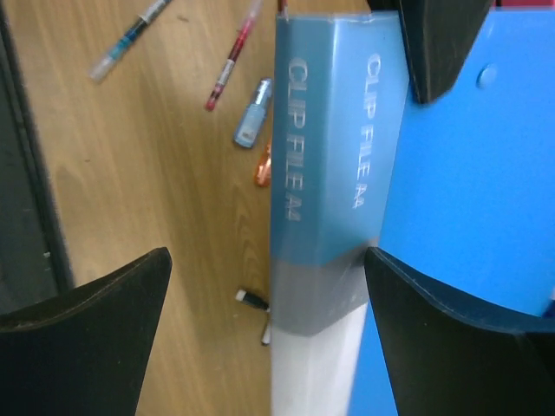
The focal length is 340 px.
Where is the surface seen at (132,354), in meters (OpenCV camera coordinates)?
(-0.048, 0.047, 0.109)

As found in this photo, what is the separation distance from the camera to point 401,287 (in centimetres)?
10.4

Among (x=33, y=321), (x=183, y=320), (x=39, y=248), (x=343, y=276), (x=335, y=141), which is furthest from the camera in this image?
(x=183, y=320)

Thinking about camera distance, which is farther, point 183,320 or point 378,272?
point 183,320

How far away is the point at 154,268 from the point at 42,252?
11.38 inches

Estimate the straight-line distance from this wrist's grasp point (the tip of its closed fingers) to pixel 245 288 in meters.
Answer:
0.274

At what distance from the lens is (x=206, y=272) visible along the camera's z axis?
0.396 metres

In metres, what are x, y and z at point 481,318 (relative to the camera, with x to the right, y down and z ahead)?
(0.043, 0.023, 0.072)

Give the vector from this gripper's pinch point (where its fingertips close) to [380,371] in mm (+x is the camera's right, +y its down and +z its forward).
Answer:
(61, 68, 35)

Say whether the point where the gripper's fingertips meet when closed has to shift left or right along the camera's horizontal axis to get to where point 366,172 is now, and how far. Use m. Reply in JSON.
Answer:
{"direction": "right", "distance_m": 0.038}

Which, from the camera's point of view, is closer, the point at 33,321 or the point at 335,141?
the point at 33,321

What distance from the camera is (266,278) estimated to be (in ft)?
1.368

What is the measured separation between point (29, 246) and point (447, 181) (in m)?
0.381

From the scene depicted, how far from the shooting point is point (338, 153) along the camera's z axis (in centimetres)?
11.3

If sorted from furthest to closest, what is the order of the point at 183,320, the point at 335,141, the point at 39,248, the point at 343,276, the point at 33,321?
the point at 183,320, the point at 39,248, the point at 343,276, the point at 335,141, the point at 33,321

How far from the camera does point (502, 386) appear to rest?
0.197 feet

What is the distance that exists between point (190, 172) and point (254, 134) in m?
0.085

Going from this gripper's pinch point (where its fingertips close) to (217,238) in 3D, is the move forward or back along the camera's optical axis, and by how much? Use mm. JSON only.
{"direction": "forward", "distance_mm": 248}

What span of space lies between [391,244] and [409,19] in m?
0.089

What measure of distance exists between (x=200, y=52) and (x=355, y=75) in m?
0.325

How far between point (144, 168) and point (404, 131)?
1.006 ft

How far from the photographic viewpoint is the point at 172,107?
37.3cm

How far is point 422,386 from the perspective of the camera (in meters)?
0.090

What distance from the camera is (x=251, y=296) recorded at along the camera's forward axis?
0.406 m

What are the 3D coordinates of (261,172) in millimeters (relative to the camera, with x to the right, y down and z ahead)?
(-22, -44, 401)

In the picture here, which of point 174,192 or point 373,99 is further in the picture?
point 174,192

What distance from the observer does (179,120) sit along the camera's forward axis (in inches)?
14.80
